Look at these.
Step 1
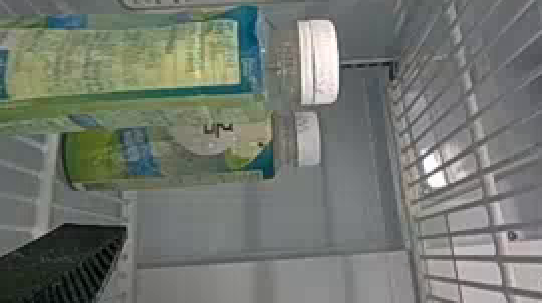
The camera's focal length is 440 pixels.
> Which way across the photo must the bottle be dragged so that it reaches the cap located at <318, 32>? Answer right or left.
right
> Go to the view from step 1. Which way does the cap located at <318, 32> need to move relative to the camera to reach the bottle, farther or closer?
farther
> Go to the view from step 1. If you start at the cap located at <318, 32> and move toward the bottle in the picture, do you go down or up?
down
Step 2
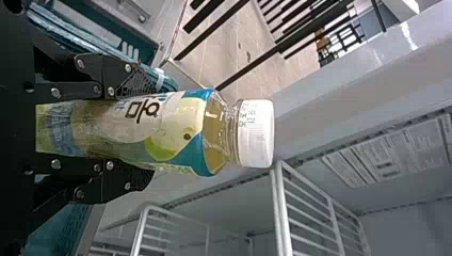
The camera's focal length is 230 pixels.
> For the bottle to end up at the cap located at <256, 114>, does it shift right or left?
right
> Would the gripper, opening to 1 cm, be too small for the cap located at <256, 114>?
yes
